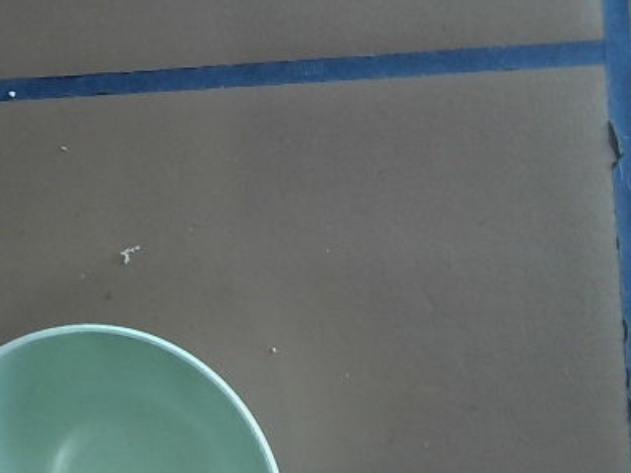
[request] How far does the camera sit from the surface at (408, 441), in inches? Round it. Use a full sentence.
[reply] In this image, the depth of the surface at (408, 441) is roughly 11 inches.
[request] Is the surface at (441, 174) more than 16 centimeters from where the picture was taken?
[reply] Yes
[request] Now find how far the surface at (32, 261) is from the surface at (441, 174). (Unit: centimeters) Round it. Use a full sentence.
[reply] The distance separating the surface at (441, 174) and the surface at (32, 261) is roughly 17 centimeters.
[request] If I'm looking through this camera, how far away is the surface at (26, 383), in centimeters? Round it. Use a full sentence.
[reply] Along the camera's viewing axis, the surface at (26, 383) is 26 centimeters out.
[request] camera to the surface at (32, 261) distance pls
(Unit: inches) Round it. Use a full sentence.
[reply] In camera coordinates, the surface at (32, 261) has a depth of 12 inches.
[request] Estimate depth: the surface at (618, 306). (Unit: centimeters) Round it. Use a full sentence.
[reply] In camera coordinates, the surface at (618, 306) has a depth of 29 centimeters.
